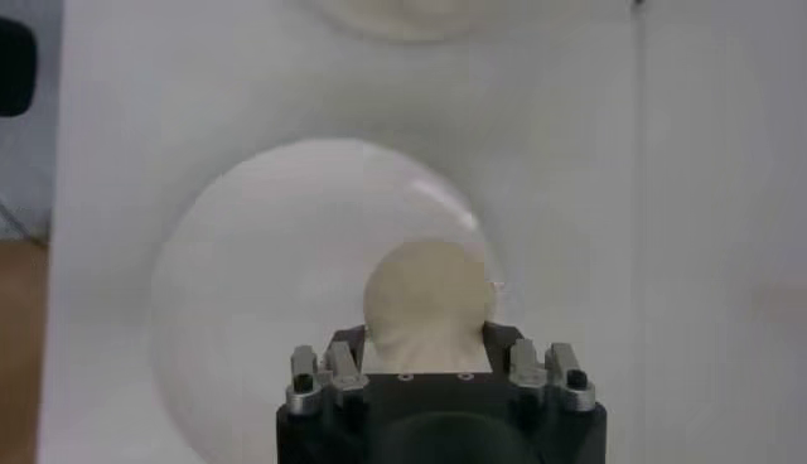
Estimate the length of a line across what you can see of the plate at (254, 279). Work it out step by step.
Real span ≈ 29.0 cm
Opposite edges: (160, 390), (427, 170)
Span in pixels = √((427 - 160)² + (390 - 170)²) = 346 px
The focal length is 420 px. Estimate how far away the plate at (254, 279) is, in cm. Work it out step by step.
Distance = focal length × real span / span in pixels = 420 × 29.0 / 346 = 35.2 cm
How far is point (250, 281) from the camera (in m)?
0.357
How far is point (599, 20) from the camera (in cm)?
48.7
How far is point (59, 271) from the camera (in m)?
0.320
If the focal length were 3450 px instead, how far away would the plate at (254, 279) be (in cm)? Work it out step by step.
Distance = focal length × real span / span in pixels = 3450 × 29.0 / 346 = 289.2 cm
